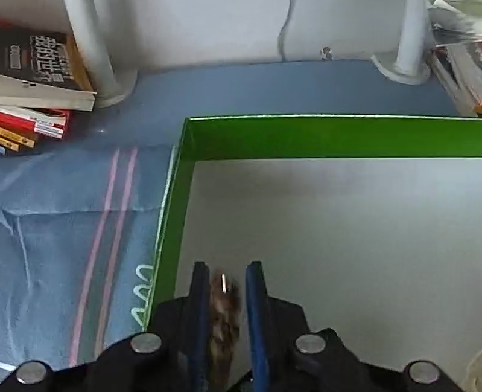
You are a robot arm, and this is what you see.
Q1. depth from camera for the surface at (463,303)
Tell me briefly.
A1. Roughly 8.0in from the viewpoint.

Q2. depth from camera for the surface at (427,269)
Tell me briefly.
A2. Roughly 8.7in from the viewpoint.

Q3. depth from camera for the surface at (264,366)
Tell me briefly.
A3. Roughly 3.0in from the viewpoint.

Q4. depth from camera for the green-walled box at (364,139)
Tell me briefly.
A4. Roughly 8.8in from the viewpoint.

